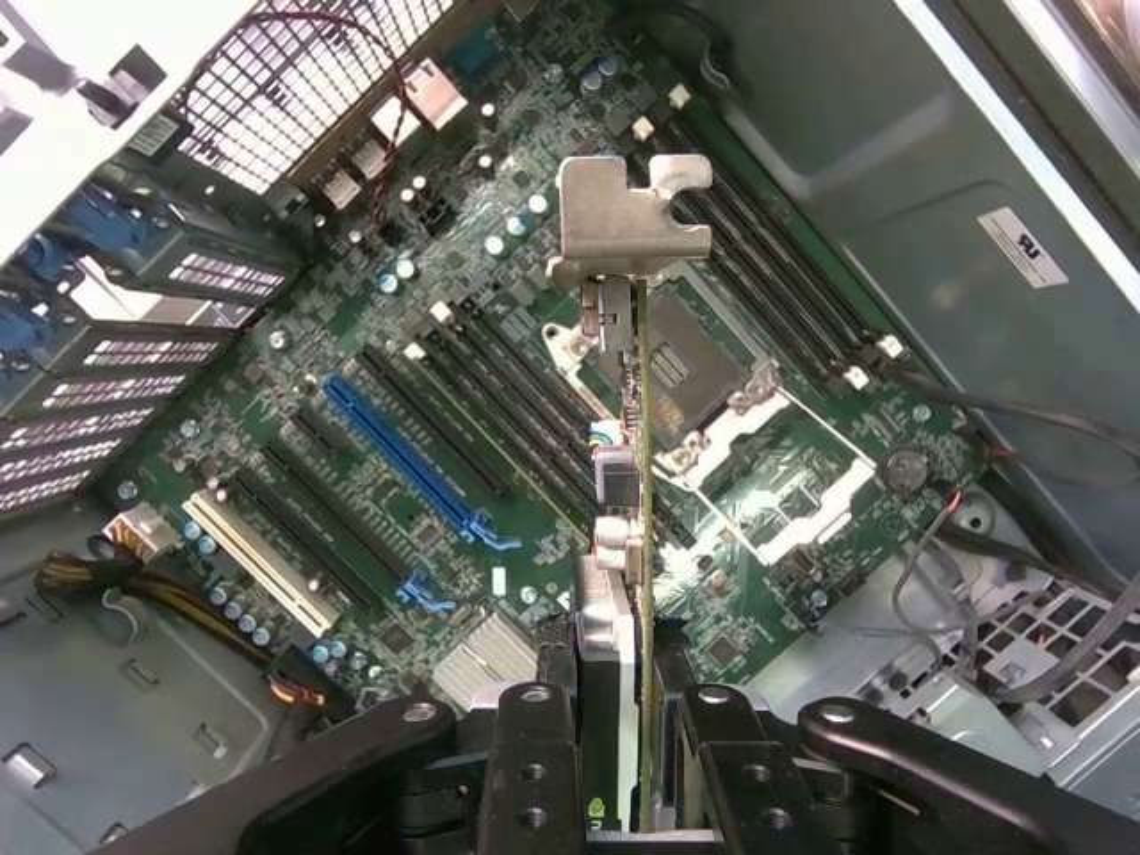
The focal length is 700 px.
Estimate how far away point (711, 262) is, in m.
0.316
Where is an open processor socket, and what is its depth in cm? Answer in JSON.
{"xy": [720, 412], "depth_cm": 32.3}
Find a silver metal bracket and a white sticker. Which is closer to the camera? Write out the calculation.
Silver metal bracket: pixel (620, 214), depth ≈ 12.8 cm
White sticker: pixel (1019, 244), depth ≈ 21.5 cm
Depths: 12.8 < 21.5
Answer: silver metal bracket
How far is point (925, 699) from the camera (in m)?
0.270
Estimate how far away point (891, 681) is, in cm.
35.9
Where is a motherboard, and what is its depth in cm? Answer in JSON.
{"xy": [357, 321], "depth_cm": 31.6}
